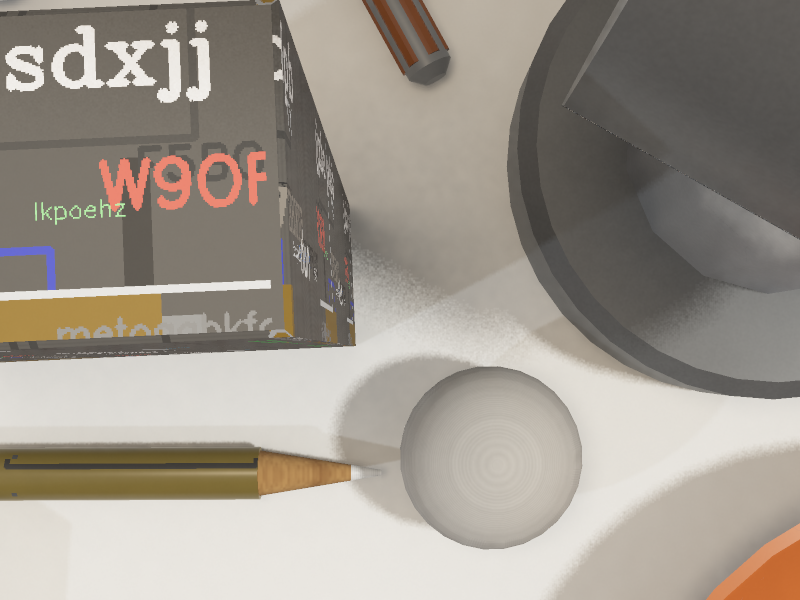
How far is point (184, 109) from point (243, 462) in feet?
0.581

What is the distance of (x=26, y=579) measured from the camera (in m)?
0.303

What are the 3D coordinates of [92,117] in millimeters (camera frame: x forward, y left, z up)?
(126, 32, 19)

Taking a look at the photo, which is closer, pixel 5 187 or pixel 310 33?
pixel 5 187

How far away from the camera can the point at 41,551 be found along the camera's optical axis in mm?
303

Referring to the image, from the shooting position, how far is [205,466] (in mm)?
291

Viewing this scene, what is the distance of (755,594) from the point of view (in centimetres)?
28.1

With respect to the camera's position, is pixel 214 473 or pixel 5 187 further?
pixel 214 473

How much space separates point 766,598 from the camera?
0.284 m

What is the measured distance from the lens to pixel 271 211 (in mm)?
126

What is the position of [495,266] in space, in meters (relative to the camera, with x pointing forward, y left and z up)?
(0.306, -0.024, 0.009)

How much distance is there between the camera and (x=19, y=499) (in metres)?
0.295

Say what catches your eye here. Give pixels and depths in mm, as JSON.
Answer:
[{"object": "ball", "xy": [491, 457], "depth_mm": 262}]

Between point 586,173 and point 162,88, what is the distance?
16.1 cm

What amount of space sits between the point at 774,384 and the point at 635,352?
0.032 m

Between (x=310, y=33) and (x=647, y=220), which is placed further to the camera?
(x=310, y=33)

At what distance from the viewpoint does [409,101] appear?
0.308m

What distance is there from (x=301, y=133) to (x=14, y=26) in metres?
0.038
